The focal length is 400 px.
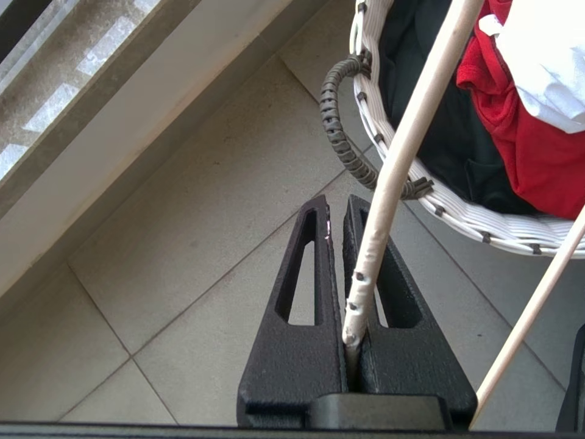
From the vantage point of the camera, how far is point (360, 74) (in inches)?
13.41

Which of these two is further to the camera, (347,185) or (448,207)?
(347,185)

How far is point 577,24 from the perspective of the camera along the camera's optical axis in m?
0.233

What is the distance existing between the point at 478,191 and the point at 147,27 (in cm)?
41.3

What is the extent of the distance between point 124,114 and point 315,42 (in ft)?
1.109

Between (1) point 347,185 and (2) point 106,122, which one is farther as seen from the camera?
(1) point 347,185

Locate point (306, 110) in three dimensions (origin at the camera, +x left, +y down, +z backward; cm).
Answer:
(-2.4, -18.9, -69.5)

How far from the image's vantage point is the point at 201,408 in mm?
779

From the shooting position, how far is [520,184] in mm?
345

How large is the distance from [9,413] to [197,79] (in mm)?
865

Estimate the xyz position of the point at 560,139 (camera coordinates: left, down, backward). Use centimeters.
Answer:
(-21.6, -6.4, -31.5)

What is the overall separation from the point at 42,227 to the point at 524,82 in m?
0.732

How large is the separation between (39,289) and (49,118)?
0.499 meters

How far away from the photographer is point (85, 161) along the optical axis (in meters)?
0.616

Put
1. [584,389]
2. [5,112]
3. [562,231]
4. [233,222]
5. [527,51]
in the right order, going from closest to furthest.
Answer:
[527,51] → [562,231] → [584,389] → [5,112] → [233,222]

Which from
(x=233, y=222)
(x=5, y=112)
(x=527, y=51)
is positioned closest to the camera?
(x=527, y=51)

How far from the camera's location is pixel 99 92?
50.8cm

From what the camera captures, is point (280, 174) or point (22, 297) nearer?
point (280, 174)

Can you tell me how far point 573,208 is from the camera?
345 millimetres

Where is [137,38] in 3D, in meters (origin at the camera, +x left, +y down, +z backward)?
(0.185, -0.216, -0.479)

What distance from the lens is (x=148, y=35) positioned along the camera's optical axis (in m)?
0.482

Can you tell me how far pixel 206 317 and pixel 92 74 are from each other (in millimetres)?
464

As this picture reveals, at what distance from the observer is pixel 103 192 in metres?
0.728
